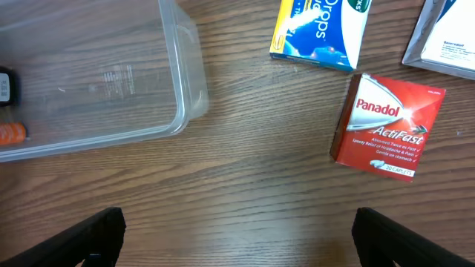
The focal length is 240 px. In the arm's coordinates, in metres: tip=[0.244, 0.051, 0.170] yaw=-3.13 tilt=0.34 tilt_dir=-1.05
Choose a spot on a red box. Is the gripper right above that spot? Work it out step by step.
Red box: at (391, 107)
Where the gripper would land: (263, 142)
Offset right in the image: about 0.115 m
Offset up in the image: about 0.041 m
Image right, in the arm's axes = (cos(yaw), sin(yaw)) = (cos(-3.13), sin(-3.13)) = (-1.000, -0.012)
Image up, in the arm's axes = (-sin(yaw), cos(yaw)) = (0.012, -1.000)
Move = offset right * image right + offset up * image up = 0.115 * (-1.000, -0.012) + 0.041 * (0.012, -1.000) = (-0.115, -0.042) m
Target = tip + move = (0.244, 0.051) + (-0.115, -0.042) = (0.129, 0.009) m
Distance to move = sqrt((-0.115)^2 + (-0.042)^2) = 0.122 m
Lined up (within 0.02 m)? 0.122 >= 0.02, so no
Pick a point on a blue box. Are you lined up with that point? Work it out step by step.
Blue box: at (320, 25)
Where the gripper would land: (263, 142)
Offset right in the image: about 0.052 m
Offset up in the image: about 0.114 m
Image right, in the arm's axes = (cos(yaw), sin(yaw)) = (cos(-3.13), sin(-3.13)) = (-1.000, -0.012)
Image up, in the arm's axes = (-sin(yaw), cos(yaw)) = (0.012, -1.000)
Move = offset right * image right + offset up * image up = 0.052 * (-1.000, -0.012) + 0.114 * (0.012, -1.000) = (-0.051, -0.115) m
Target = tip + move = (0.244, 0.051) + (-0.051, -0.115) = (0.193, -0.064) m
Distance to move = sqrt((-0.051)^2 + (-0.115)^2) = 0.126 m
Lined up (within 0.02 m)? 0.126 >= 0.02, so no
